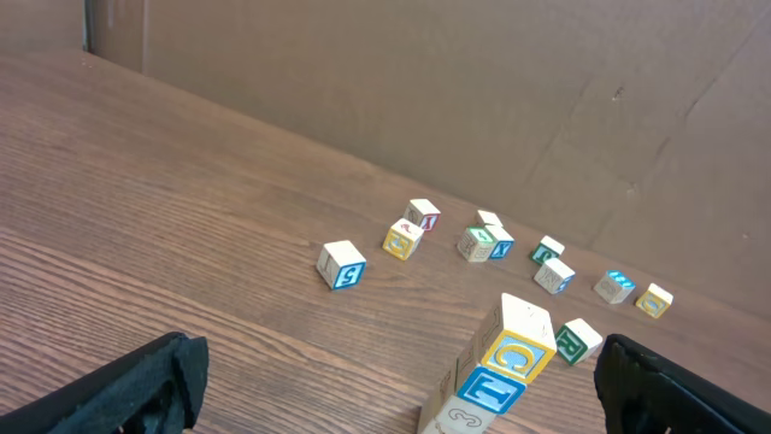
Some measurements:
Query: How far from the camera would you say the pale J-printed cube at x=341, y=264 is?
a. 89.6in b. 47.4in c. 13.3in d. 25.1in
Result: c
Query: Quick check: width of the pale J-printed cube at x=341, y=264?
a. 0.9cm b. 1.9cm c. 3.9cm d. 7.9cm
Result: c
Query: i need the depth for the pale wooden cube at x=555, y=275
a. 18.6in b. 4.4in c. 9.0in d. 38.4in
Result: a
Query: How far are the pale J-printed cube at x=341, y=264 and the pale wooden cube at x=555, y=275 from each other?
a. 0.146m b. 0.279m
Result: b
